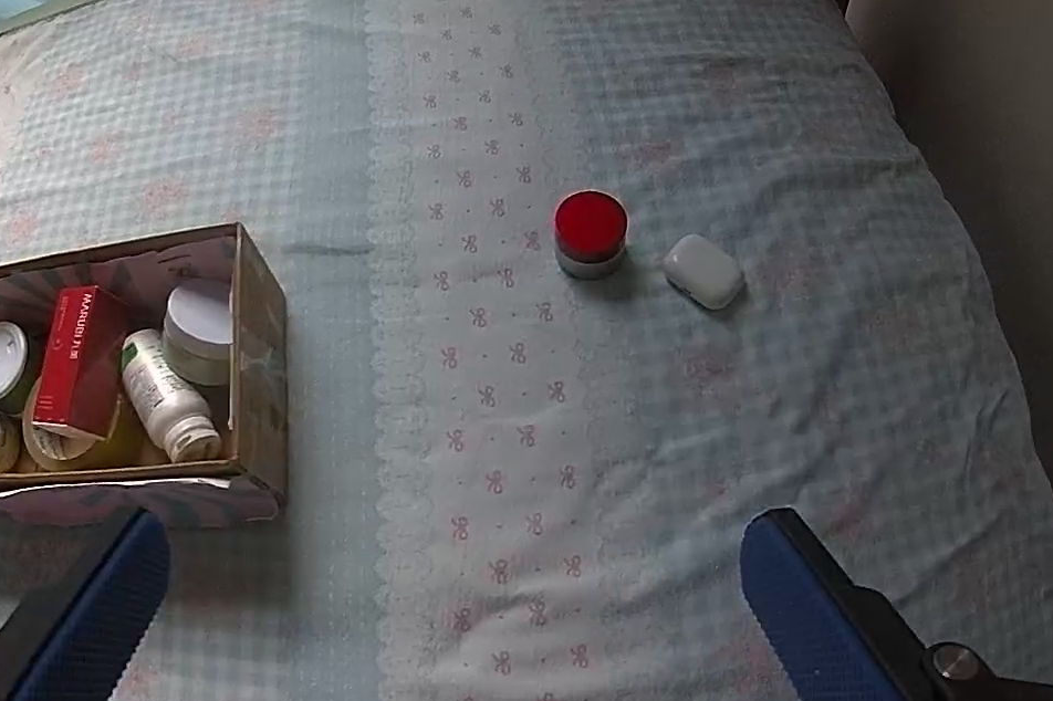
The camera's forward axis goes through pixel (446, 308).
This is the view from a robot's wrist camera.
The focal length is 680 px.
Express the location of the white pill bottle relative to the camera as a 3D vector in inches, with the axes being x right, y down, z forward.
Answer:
[-7.8, 2.0, 17.3]
